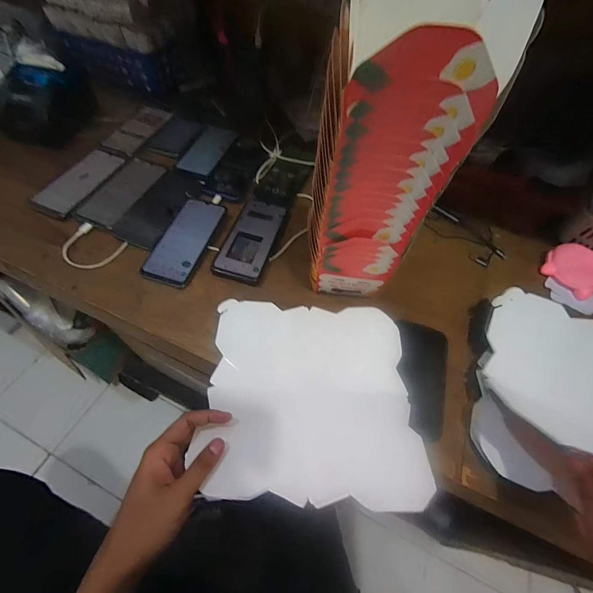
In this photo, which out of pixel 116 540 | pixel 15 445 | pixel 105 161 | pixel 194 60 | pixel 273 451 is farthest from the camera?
pixel 15 445

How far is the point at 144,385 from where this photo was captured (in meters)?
1.08

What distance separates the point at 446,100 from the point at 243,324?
334 mm

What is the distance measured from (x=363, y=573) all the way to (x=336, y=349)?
882 millimetres

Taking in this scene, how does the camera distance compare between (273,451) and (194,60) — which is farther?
(194,60)

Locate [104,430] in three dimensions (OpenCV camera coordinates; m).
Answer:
(-0.671, 0.467, 1.086)

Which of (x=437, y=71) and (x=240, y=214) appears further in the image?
(x=240, y=214)

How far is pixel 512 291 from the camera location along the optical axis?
434 millimetres

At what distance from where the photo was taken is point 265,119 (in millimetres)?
650

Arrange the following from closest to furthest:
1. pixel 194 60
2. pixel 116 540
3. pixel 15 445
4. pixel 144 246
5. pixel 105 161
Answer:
1. pixel 116 540
2. pixel 144 246
3. pixel 105 161
4. pixel 194 60
5. pixel 15 445

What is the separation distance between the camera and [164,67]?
70.6cm

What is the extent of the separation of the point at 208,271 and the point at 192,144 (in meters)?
0.33

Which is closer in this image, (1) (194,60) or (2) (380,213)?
(2) (380,213)

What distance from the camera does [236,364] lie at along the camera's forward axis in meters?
0.41

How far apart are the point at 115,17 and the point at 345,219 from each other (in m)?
0.69

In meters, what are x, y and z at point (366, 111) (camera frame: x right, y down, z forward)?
(0.051, -0.134, 0.225)

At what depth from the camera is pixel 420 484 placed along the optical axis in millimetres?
314

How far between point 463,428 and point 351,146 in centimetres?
35.4

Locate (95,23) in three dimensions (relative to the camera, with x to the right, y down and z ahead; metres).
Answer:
(-0.407, -0.552, 0.628)

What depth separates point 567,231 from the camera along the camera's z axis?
539 millimetres

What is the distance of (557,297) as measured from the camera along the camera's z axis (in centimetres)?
51.0

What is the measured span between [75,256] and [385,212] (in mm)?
463

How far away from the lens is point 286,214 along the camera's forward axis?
537 millimetres
